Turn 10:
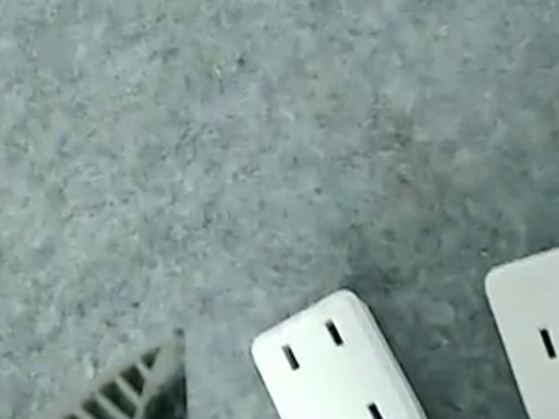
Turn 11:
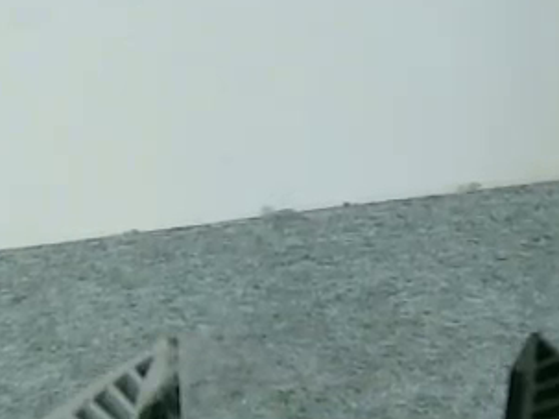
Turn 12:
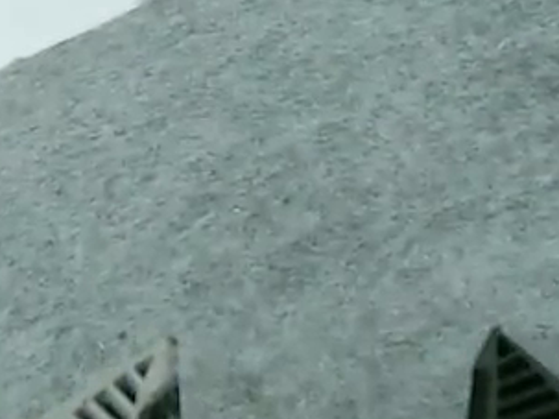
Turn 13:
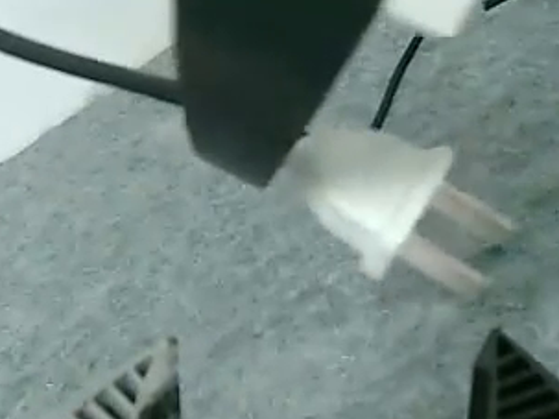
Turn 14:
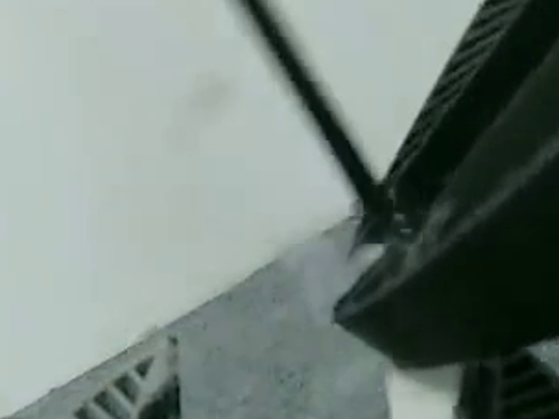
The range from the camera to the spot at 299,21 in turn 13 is 9.5 cm.
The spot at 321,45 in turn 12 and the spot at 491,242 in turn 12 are 13.8 cm apart.
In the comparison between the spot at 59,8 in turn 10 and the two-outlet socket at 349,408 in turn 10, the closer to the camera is the two-outlet socket at 349,408 in turn 10.
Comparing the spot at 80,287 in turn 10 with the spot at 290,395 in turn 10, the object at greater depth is the spot at 80,287 in turn 10.
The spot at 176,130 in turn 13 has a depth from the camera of 45.9 cm.
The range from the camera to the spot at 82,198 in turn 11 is 43.1 cm.
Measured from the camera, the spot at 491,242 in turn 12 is 27.4 cm away.
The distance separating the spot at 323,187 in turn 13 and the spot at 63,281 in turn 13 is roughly 26.6 cm.
